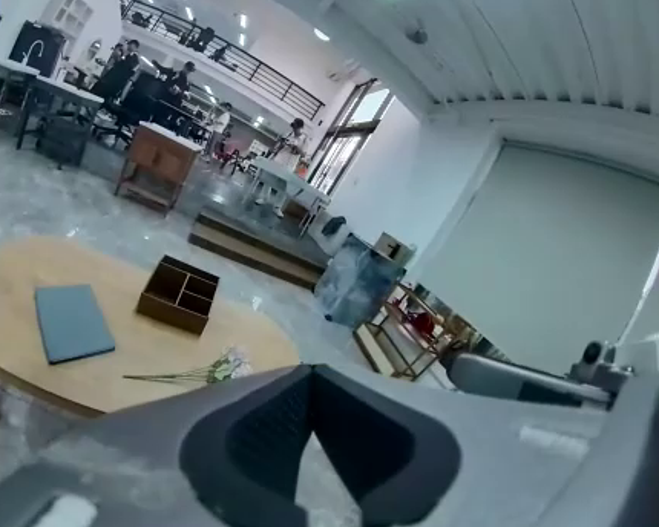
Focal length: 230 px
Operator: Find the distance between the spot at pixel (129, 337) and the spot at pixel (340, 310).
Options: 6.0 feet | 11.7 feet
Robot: 6.0 feet
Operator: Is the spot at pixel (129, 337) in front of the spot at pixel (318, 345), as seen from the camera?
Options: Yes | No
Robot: Yes
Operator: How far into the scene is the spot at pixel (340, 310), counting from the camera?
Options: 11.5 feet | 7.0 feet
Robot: 7.0 feet
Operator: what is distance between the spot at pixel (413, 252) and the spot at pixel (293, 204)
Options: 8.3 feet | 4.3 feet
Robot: 8.3 feet
